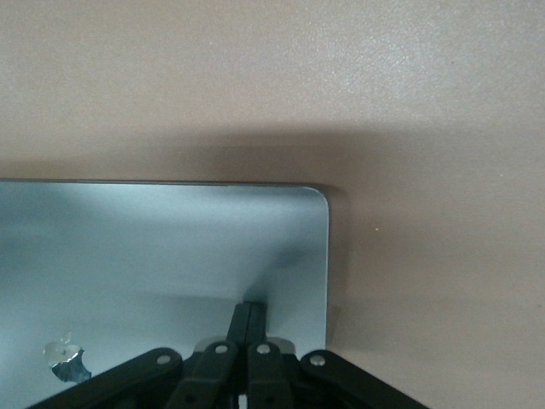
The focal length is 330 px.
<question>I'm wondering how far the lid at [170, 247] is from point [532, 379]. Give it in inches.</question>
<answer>Just about 7.0 inches.</answer>
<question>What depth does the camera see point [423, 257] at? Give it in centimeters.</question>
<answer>The camera is 14.4 centimeters from point [423, 257].</answer>
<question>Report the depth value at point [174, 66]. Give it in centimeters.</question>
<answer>The depth is 14.4 centimeters.</answer>
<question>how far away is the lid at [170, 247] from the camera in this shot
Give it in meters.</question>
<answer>It's roughly 0.160 meters from the lens.</answer>
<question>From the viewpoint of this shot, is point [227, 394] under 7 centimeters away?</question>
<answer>Nope.</answer>
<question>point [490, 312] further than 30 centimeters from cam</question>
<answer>Nope.</answer>
